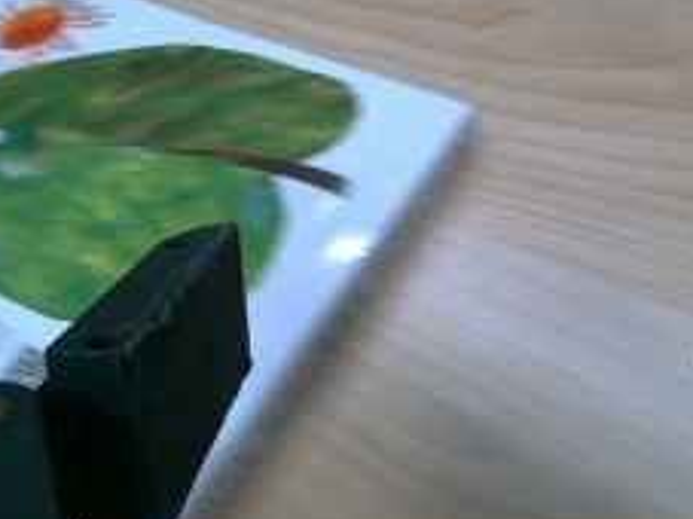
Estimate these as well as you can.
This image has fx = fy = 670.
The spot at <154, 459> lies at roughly 2.9in from the camera.
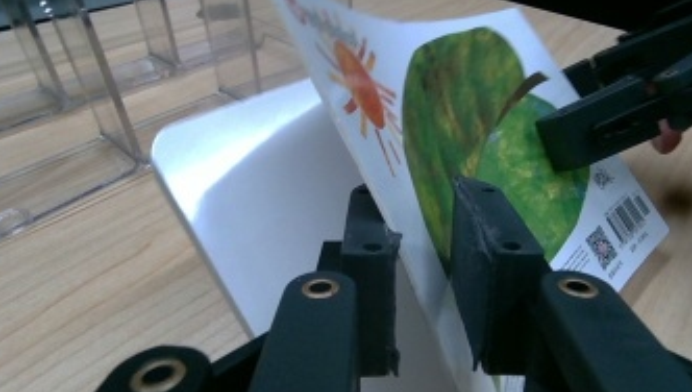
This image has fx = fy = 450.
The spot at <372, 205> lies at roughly 3.9in from the camera.
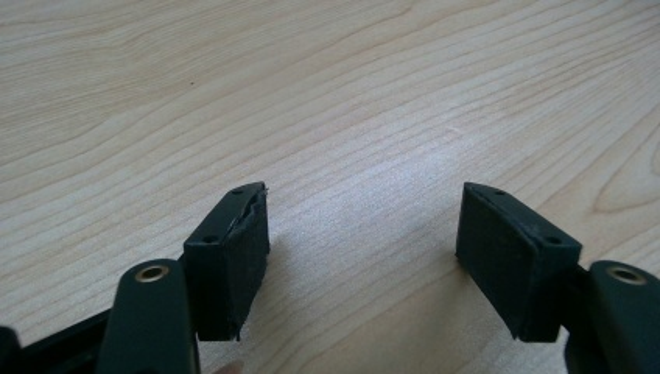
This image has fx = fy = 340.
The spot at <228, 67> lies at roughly 6.1in from the camera.
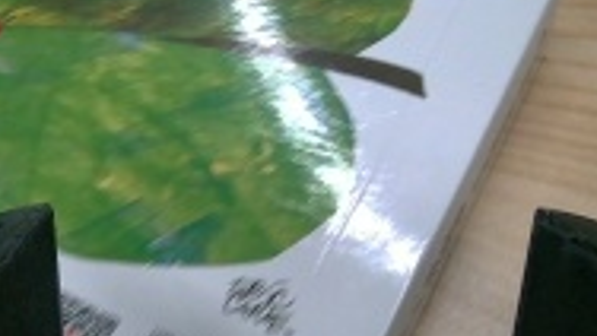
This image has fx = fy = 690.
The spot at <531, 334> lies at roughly 3.8in from the camera.
